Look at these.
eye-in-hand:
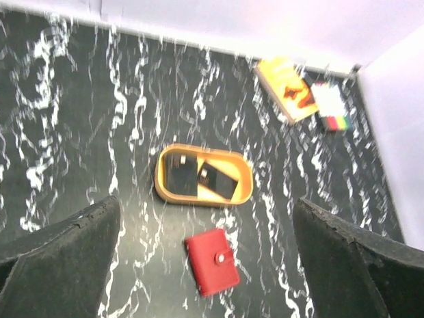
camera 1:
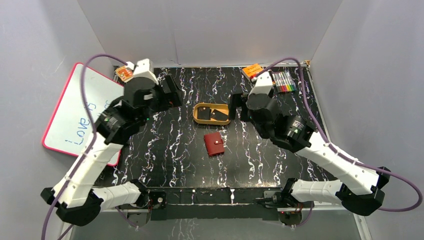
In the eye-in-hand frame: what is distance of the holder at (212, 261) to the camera It's roughly 0.528 m from the lens.
